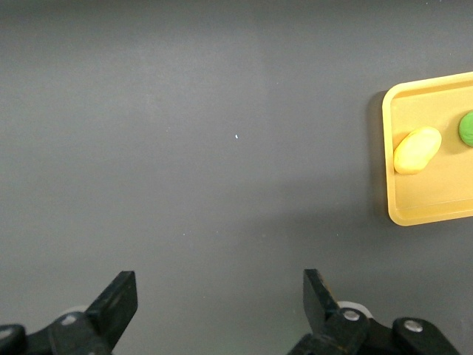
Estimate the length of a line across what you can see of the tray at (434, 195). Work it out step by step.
Actual size ≈ 26.1 cm
Edges: (426, 79), (435, 221)
Size in pixels = √((435 − 426)² + (221 − 79)²) = 142 px
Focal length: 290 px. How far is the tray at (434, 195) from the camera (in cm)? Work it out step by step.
Distance = focal length × actual size ÷ size in pixels = 290 × 26.1 ÷ 142 = 53.3 cm
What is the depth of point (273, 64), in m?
0.512
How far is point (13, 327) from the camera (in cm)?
10.1
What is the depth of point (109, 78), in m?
0.516
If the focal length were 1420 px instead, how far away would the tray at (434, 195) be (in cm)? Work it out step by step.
Distance = focal length × actual size ÷ size in pixels = 1420 × 26.1 ÷ 142 = 261.0 cm
